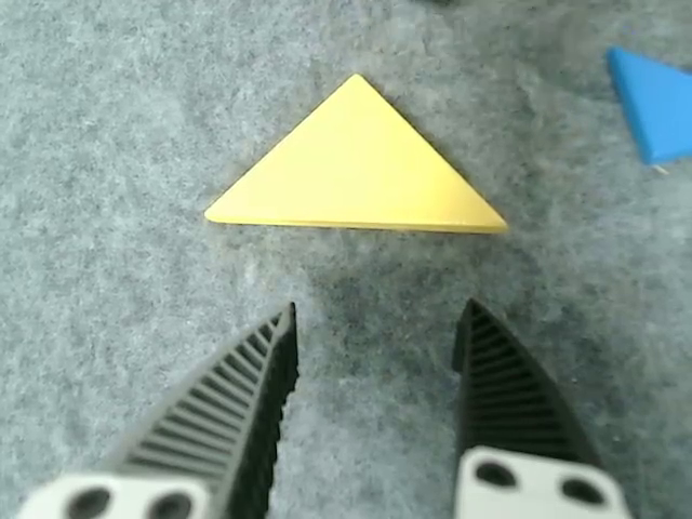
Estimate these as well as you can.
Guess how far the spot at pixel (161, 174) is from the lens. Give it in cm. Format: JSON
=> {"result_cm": 15.9}
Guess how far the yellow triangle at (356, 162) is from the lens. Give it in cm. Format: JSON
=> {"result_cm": 13.5}
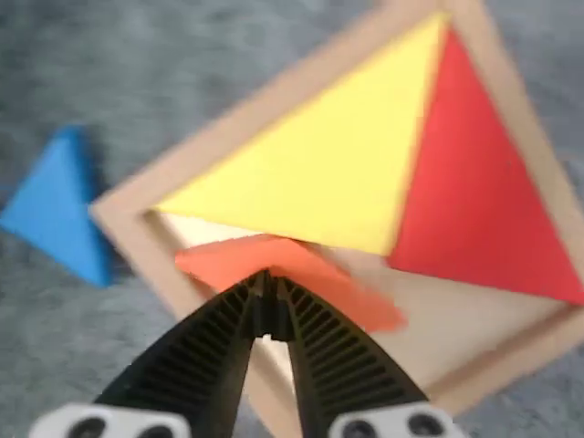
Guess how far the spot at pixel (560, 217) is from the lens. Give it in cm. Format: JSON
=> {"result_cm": 12.6}
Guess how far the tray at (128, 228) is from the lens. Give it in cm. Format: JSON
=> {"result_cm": 12.0}
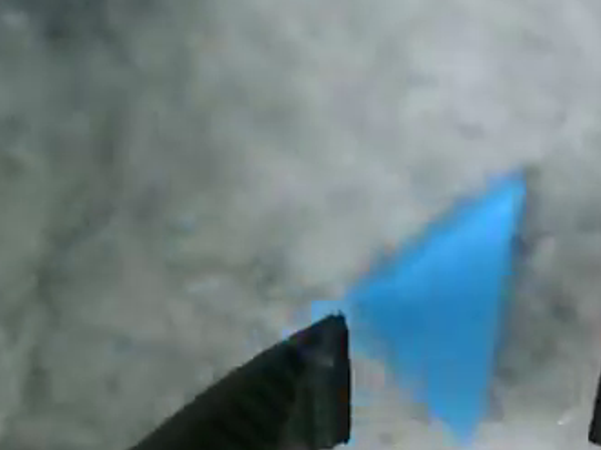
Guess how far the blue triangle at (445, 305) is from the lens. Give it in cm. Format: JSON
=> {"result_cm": 14.0}
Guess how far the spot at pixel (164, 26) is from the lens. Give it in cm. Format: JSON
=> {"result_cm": 13.5}
